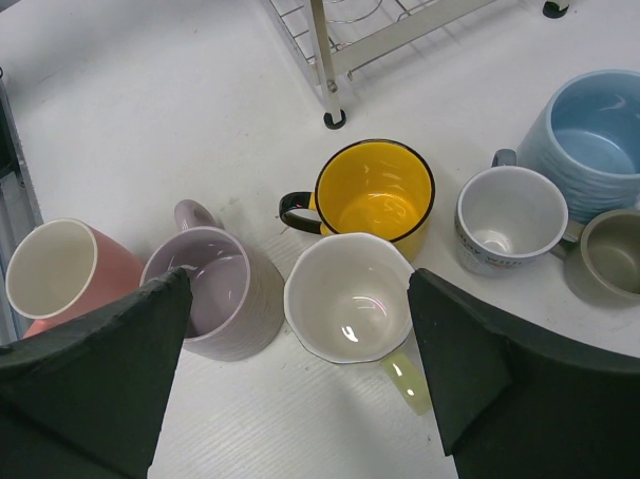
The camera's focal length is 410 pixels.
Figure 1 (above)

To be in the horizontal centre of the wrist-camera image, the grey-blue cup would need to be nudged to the left.
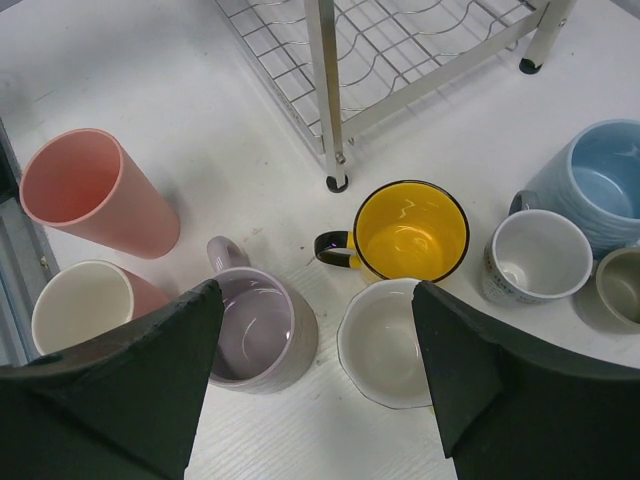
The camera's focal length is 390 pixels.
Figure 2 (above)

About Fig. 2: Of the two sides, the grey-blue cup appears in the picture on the right.
